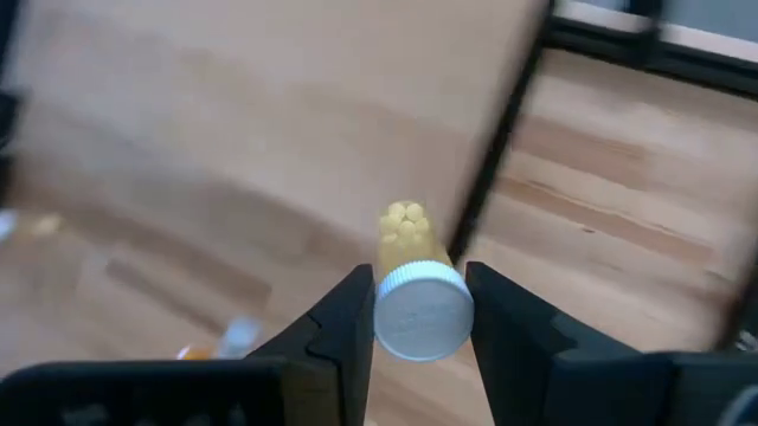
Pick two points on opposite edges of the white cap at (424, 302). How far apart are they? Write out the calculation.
Physical size ≈ 2.6 cm
Edge pixels: (424, 260), (424, 361)
Apparent size = 361 - 260 = 101 px
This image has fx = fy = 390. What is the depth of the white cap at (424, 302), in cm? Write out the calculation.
Distance = focal length · physical size / apparent size = 390 · 2.6 / 101 = 10.0 cm
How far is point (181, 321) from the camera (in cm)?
45.4
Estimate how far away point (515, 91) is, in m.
0.360
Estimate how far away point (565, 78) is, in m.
0.349
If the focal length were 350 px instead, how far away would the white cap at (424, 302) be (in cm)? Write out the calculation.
Distance = focal length · physical size / apparent size = 350 · 2.6 / 101 = 9.0 cm
